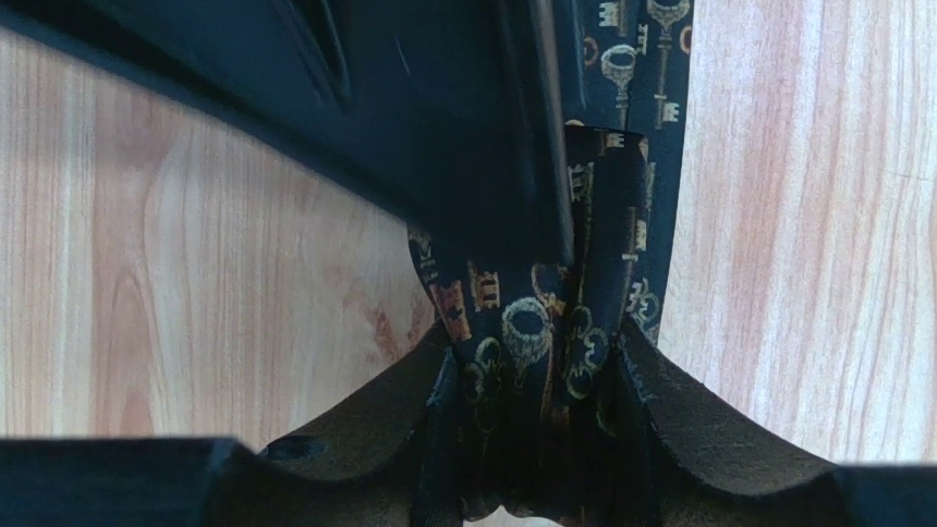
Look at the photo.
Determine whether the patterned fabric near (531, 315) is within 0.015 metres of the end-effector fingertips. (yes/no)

No

